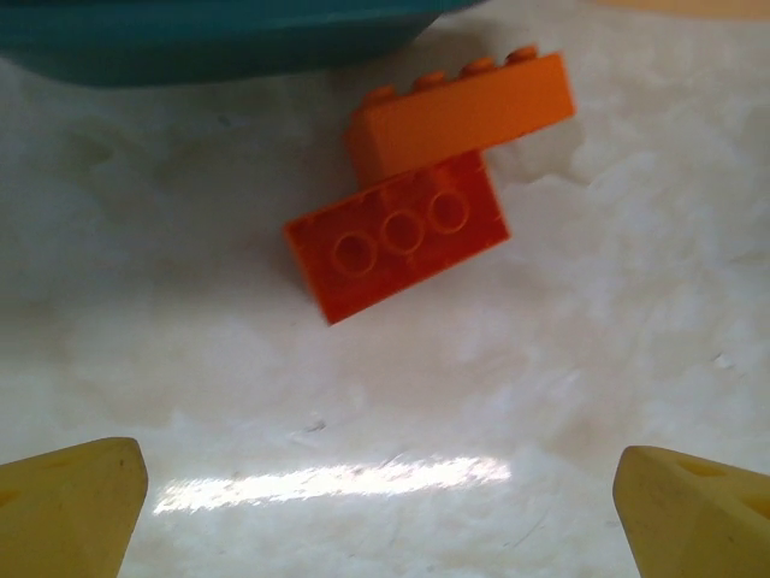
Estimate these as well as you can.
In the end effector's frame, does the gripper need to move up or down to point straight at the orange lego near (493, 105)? up
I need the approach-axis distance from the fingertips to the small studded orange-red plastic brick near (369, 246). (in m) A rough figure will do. ~0.06 meters
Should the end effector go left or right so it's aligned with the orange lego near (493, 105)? right
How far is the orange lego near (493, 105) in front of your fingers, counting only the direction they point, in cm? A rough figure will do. ~7 centimeters
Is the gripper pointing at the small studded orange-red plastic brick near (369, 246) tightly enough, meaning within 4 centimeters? yes
